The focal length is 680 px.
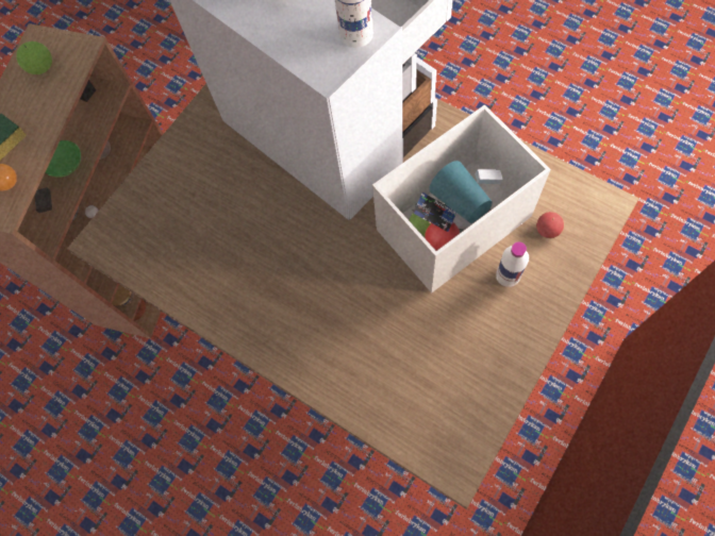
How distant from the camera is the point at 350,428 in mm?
1415

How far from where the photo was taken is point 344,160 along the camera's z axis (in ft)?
4.42

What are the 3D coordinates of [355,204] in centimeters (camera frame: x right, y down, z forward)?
(-0.3, -14.6, 155.5)

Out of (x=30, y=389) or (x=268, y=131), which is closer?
(x=268, y=131)

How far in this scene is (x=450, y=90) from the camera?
8.824ft

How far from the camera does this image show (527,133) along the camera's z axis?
2598 mm

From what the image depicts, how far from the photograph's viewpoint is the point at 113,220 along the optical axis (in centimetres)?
162.8

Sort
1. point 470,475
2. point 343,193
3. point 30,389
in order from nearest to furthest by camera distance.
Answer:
point 470,475, point 343,193, point 30,389

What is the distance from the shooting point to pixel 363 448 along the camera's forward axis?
7.258 ft

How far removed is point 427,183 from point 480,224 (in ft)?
0.79

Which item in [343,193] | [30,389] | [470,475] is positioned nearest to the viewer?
[470,475]

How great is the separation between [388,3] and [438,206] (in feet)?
1.38

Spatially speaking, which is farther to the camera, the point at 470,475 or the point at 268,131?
the point at 268,131

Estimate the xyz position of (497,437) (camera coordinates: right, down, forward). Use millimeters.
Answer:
(289, 350, 1388)

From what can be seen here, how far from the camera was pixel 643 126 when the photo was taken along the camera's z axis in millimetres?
2577

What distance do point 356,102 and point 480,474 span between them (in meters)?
0.77

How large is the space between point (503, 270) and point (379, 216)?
29.3 centimetres

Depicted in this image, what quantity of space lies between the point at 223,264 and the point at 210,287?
6.3 cm

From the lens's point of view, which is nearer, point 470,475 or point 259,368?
point 470,475

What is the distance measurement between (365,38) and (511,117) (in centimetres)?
159.0

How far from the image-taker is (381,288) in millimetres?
1522

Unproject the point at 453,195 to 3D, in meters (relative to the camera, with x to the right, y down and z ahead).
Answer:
(0.199, -0.151, 1.393)

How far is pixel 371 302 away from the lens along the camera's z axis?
1.51 m
